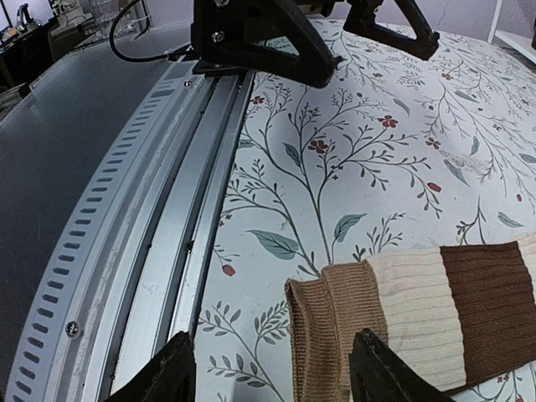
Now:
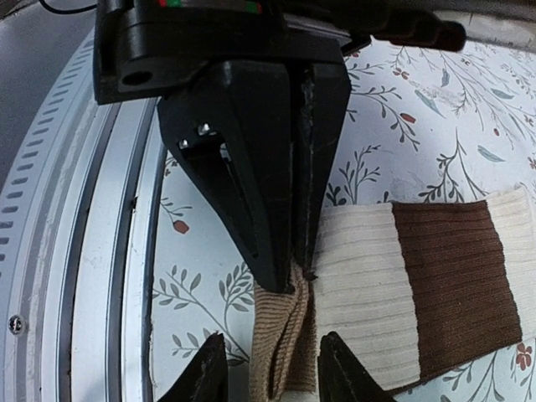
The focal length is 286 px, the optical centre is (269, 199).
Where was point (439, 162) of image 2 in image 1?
[458, 229]
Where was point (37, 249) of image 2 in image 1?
[100, 271]
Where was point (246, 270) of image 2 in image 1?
[278, 311]
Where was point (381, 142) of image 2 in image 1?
[406, 210]
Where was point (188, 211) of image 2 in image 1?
[236, 258]
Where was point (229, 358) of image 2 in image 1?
[253, 379]
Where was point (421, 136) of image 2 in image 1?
[444, 205]
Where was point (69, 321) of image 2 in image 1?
[122, 333]
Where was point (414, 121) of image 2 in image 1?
[439, 190]
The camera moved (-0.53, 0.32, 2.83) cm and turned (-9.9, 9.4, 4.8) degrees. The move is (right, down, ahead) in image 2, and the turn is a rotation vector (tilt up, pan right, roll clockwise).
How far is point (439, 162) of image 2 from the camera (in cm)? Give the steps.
Same point in image 1: (458, 229)
Lens distortion: too large to triangulate
Depth by eye: about 15.2 cm
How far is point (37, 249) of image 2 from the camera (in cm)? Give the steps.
Same point in image 1: (100, 271)
Lens distortion: too large to triangulate
Depth by eye: about 12.0 cm
